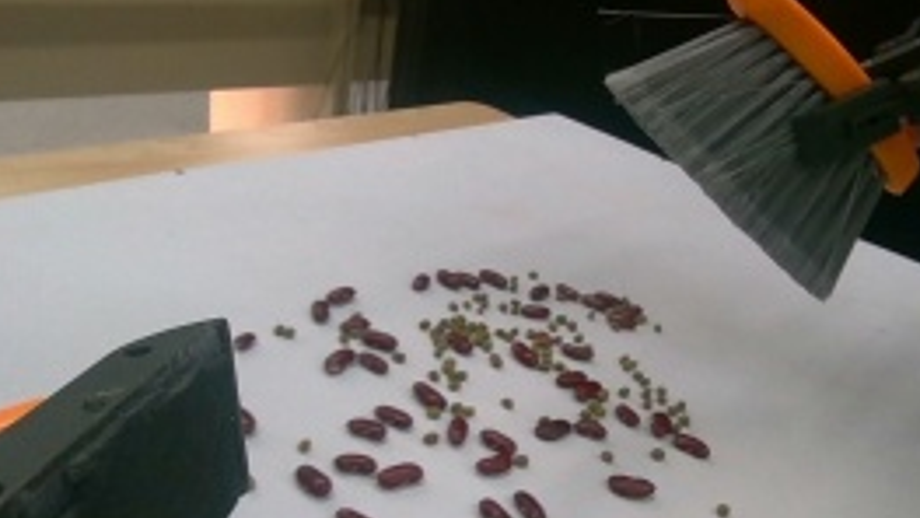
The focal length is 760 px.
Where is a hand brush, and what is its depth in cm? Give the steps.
Pixel: (718, 96)
Endpoints: (696, 182), (835, 44)
Apparent size = √((835 - 696)² + (182 - 44)²) = 196 px
True size ≈ 7.5 cm
Depth = focal length × true size / apparent size = 760 × 7.5 / 196 = 29.1 cm
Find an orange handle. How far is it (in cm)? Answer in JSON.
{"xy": [764, 5], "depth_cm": 29.0}
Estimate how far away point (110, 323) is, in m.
0.317
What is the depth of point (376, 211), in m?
0.470
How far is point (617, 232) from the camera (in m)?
0.520
